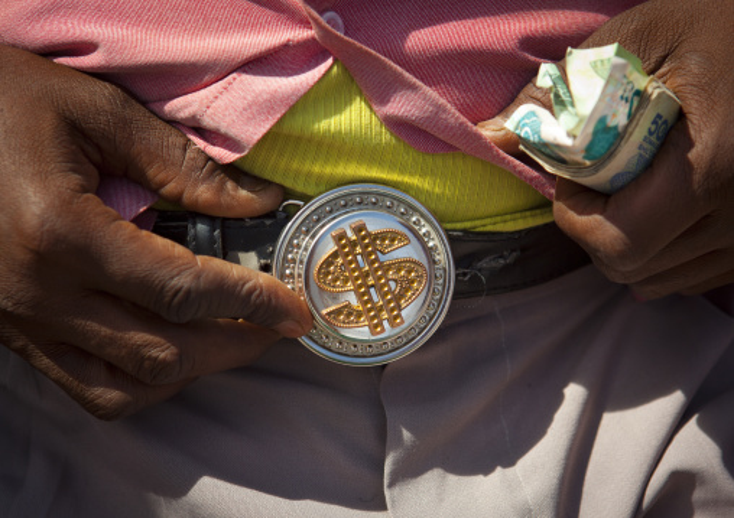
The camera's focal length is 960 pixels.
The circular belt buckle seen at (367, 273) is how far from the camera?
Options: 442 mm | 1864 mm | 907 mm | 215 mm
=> 442 mm
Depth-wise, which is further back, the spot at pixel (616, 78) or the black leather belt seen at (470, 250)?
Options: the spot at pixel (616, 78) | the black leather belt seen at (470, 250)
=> the black leather belt seen at (470, 250)
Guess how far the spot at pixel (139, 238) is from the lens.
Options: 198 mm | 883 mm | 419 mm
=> 419 mm
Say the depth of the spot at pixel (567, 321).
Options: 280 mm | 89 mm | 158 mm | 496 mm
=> 496 mm
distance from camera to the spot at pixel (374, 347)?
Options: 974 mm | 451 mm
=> 451 mm
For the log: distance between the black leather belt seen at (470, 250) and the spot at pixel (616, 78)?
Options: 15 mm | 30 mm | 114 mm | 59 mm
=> 114 mm
